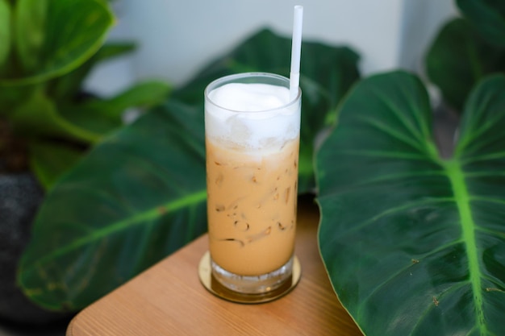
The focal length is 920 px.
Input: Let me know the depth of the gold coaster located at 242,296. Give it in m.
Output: 0.698m.
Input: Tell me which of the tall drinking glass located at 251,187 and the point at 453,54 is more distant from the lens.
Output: The point at 453,54.
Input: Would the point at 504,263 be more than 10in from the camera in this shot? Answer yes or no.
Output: Yes.
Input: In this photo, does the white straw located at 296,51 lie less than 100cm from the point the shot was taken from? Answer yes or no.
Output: Yes.
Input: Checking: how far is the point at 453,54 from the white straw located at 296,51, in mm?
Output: 403mm.
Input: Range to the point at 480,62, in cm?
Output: 99.6cm.
